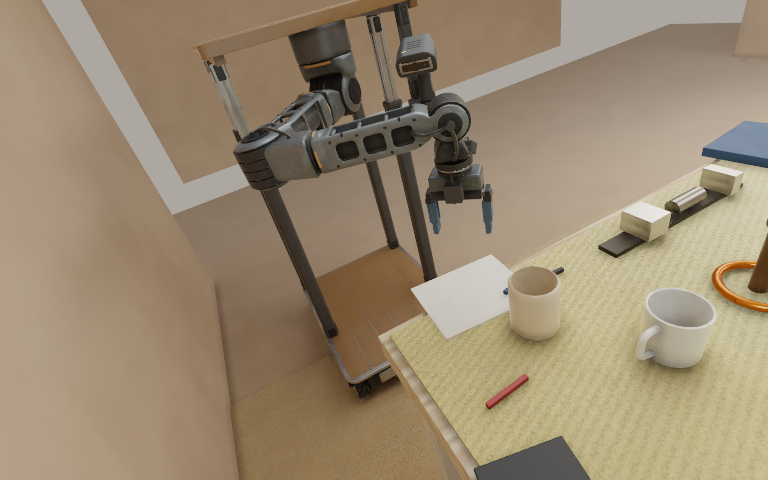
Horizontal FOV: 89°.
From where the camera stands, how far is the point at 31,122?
1.081m

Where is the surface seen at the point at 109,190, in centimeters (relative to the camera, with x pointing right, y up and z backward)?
(-100.3, 18.1, -143.5)

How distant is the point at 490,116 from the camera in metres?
3.916

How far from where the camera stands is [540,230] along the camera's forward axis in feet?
7.298

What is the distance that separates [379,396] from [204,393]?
0.657 m

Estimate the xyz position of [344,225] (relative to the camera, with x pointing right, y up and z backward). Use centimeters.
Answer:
(-27.9, 10.3, -277.5)

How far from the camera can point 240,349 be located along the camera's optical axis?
1.977m

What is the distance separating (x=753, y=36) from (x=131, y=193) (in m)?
5.098

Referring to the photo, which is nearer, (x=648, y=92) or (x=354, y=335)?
(x=354, y=335)

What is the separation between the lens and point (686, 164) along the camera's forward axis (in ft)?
8.004

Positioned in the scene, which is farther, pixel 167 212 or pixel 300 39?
pixel 167 212

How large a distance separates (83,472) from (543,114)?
3.905 meters

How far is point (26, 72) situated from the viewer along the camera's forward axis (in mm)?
1194

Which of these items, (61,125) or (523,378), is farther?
(61,125)

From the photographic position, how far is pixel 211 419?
1.405m

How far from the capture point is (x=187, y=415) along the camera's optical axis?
1.219 m

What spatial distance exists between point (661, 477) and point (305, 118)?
2.853ft

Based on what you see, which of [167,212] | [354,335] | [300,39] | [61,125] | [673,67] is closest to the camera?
[300,39]

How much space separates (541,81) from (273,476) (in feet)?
15.151

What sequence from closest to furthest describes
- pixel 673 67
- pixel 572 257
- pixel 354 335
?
pixel 572 257 → pixel 354 335 → pixel 673 67

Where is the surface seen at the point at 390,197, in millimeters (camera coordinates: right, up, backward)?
(49, 321, -2968)

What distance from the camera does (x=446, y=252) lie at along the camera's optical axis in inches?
88.69

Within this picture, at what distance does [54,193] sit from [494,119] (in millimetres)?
3561
